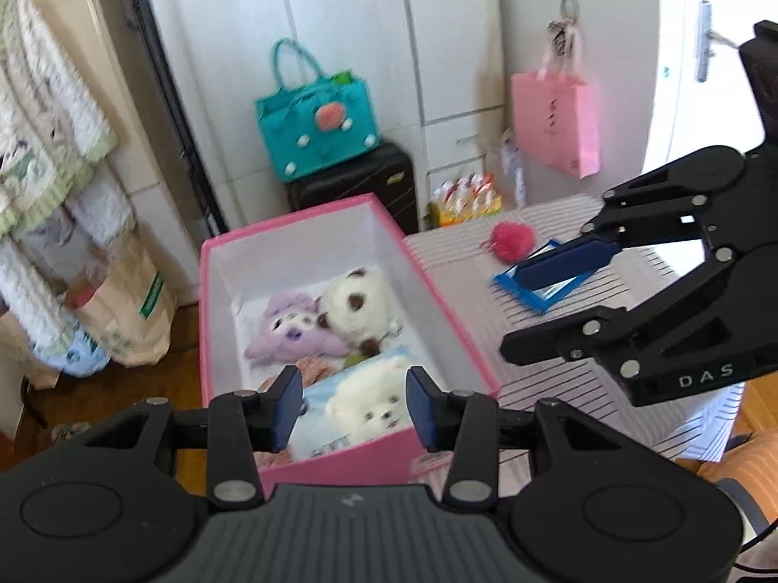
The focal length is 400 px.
Query: In a left-right mirrored copy of this photo, which side shows the pink ball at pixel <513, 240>, left or right?
[1] left
[2] right
Result: [1]
Query: A cursor meant for the pink ball was placed on the white plush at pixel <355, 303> by mistake. Which direction, as seen in this photo, corrects it: left or right?
[1] right
[2] left
Result: [1]
Query: Which side of the photo is the pink paper bag at pixel <552, 109> on, left or right?
[1] left
[2] right
Result: [2]
Query: If you rescaled a life-size picture of the white plush to the real size of the pink paper bag at pixel <552, 109>, would it get bigger?
[1] yes
[2] no
Result: [1]
